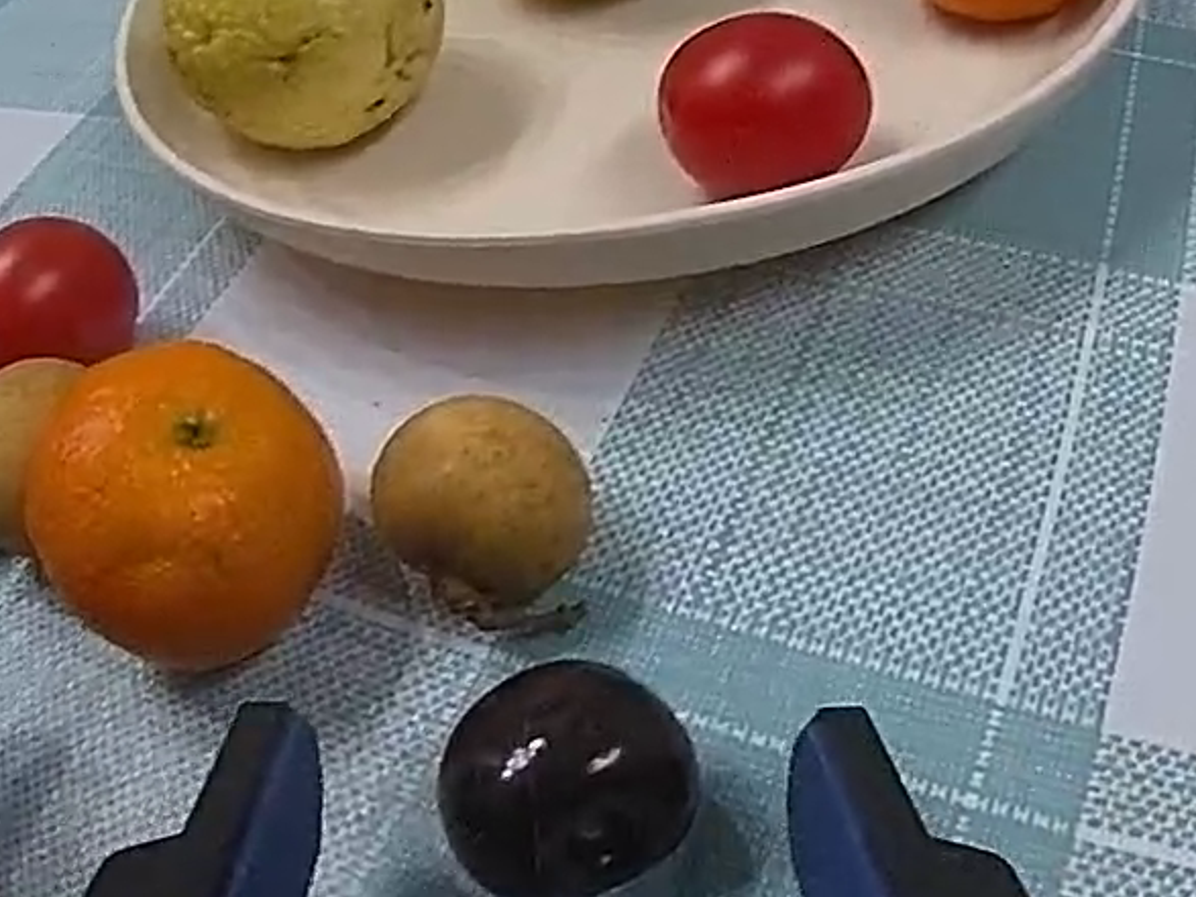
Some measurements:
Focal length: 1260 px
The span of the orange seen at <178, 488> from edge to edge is 38 millimeters.
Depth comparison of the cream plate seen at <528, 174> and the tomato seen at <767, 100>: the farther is the cream plate.
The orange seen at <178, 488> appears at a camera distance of 138 millimeters.
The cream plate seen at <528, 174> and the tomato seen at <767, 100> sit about 49 millimeters from each other.
